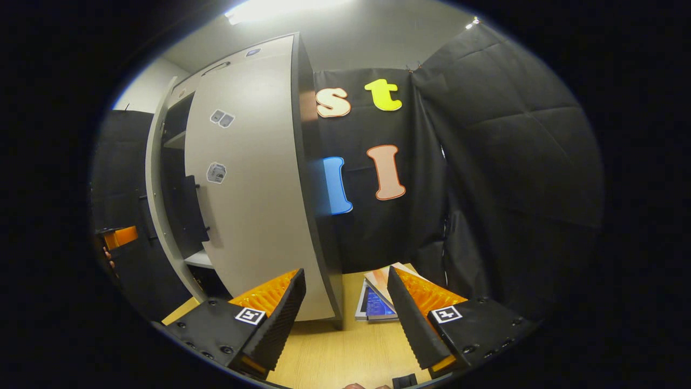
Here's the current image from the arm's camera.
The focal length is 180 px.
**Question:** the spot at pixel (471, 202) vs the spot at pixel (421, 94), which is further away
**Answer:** the spot at pixel (421, 94)

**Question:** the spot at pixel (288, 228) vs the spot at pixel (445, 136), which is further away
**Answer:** the spot at pixel (445, 136)

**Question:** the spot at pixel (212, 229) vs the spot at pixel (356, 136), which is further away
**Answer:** the spot at pixel (356, 136)

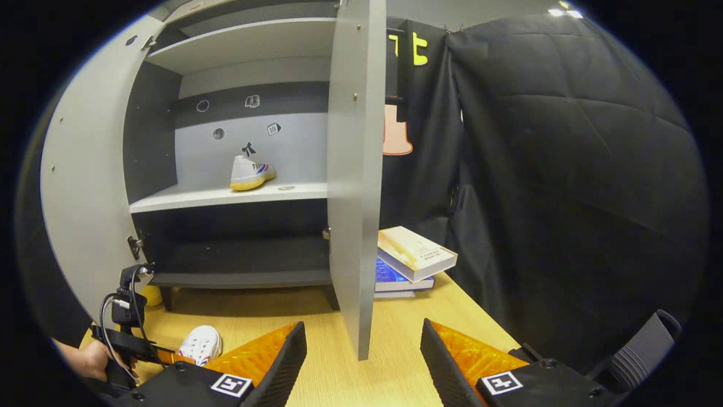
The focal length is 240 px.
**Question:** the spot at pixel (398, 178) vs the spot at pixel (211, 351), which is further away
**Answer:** the spot at pixel (398, 178)

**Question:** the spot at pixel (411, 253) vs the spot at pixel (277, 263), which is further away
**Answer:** the spot at pixel (411, 253)

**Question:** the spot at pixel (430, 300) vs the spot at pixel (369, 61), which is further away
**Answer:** the spot at pixel (430, 300)

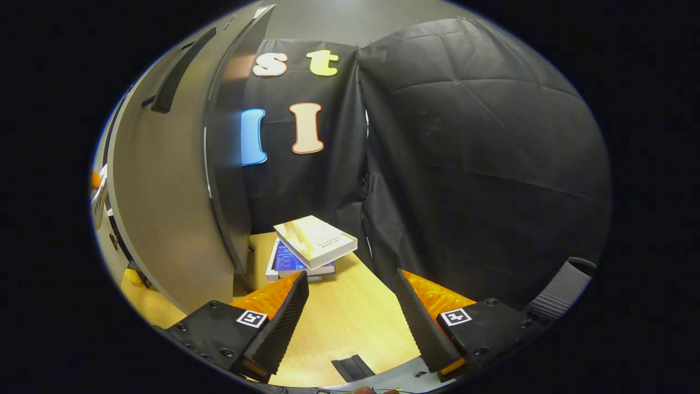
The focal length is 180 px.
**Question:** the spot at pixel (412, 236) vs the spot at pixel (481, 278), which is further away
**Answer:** the spot at pixel (412, 236)

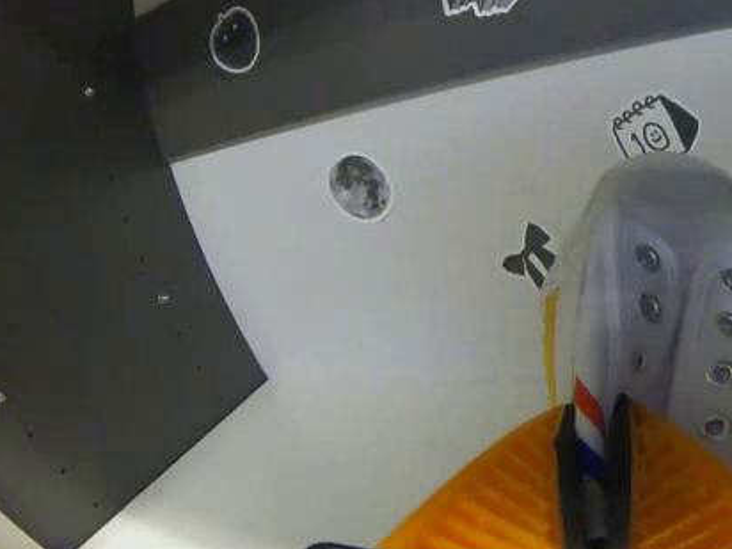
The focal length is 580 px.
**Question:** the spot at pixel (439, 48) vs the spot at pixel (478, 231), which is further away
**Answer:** the spot at pixel (478, 231)

